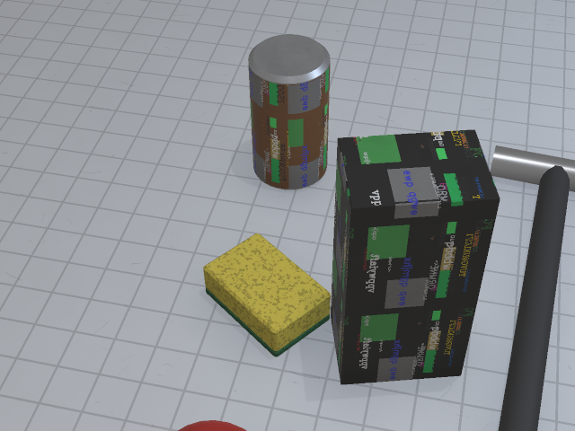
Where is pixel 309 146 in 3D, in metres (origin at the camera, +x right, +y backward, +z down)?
(0.018, -0.748, -0.057)

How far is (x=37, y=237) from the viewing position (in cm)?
74.6

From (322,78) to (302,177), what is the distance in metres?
0.097

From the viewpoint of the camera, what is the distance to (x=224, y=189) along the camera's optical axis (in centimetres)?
78.4

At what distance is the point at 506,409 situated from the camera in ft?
1.973

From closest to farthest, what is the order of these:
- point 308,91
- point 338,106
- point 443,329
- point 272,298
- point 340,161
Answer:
point 340,161, point 443,329, point 272,298, point 308,91, point 338,106

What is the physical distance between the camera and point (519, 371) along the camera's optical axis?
0.618 m

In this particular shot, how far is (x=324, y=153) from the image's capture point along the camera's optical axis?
0.774m

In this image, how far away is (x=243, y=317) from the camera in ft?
2.187

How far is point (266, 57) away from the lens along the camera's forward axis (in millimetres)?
715

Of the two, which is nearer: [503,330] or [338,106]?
[503,330]

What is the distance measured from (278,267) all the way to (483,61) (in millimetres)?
371

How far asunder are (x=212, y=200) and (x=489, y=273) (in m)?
0.241

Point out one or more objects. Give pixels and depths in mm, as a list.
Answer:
- sponge (267,294): 660 mm
- can (289,110): 716 mm

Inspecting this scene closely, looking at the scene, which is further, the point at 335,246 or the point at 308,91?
the point at 308,91

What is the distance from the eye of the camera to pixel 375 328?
59.5 cm

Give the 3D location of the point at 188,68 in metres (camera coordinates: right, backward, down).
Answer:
(-0.101, -0.911, -0.149)

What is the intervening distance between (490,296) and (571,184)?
0.460 ft
